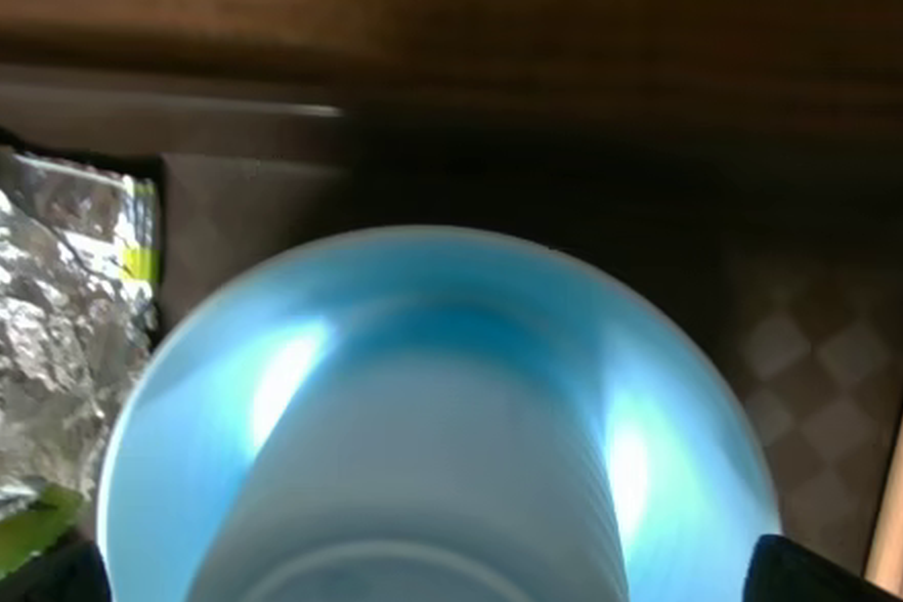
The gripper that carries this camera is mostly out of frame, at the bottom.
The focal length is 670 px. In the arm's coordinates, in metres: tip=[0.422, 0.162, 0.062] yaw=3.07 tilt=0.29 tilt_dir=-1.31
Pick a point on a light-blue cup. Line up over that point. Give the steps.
Light-blue cup: at (410, 297)
Spot straight below the gripper: (410, 597)
Offset right in the image ≈ -0.003 m
Offset up in the image ≈ 0.041 m
Image right, in the arm's axes = (cos(yaw), sin(yaw)) = (cos(3.07), sin(3.07)) = (-0.997, 0.072)
Image up, in the arm's axes = (-sin(yaw), cos(yaw)) = (-0.072, -0.997)
Move = offset right * image right + offset up * image up = -0.003 * (-0.997, 0.072) + 0.041 * (-0.072, -0.997) = (0.000, -0.041) m
Target = tip + move = (0.422, 0.162) + (0.000, -0.041) = (0.422, 0.121) m
Length of the move = sqrt(0.000^2 + (-0.041)^2) = 0.041 m
Lined up before moving (within 0.02 m)? 0.041 >= 0.02, so no
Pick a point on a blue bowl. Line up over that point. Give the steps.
Blue bowl: at (238, 359)
Spot straight below the gripper: (410, 597)
Offset right in the image ≈ -0.033 m
Offset up in the image ≈ 0.030 m
Image right, in the arm's axes = (cos(yaw), sin(yaw)) = (cos(3.07), sin(3.07)) = (-0.997, 0.072)
Image up, in the arm's axes = (-sin(yaw), cos(yaw)) = (-0.072, -0.997)
Move = offset right * image right + offset up * image up = -0.033 * (-0.997, 0.072) + 0.030 * (-0.072, -0.997) = (0.031, -0.032) m
Target = tip + move = (0.422, 0.162) + (0.031, -0.032) = (0.453, 0.130) m
Length of the move = sqrt(0.031^2 + (-0.032)^2) = 0.045 m
Lined up before moving (within 0.02 m)? 0.045 >= 0.02, so no
